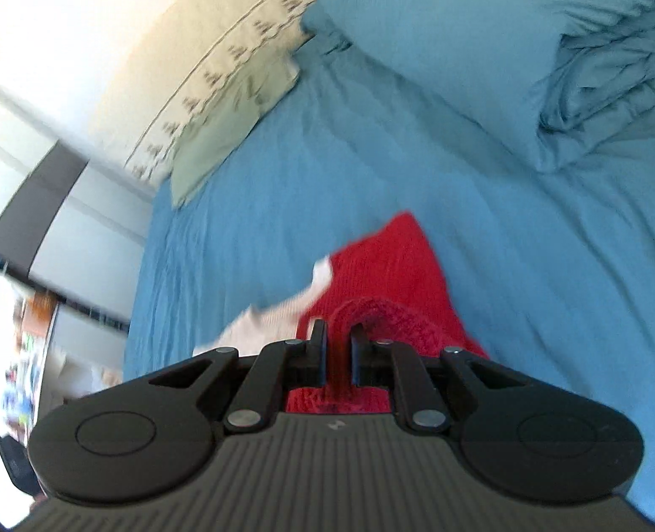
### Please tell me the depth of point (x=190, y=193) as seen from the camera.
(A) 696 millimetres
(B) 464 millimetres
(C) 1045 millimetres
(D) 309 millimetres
C

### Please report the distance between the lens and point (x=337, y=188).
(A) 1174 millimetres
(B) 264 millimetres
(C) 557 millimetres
C

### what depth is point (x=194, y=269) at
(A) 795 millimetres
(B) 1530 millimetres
A

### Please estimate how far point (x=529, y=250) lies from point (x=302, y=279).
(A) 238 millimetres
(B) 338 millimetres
B

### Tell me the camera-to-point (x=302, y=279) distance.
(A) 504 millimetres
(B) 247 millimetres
A

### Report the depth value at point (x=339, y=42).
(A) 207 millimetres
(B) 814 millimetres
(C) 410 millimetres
B

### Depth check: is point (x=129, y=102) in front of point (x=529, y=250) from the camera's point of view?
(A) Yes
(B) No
B

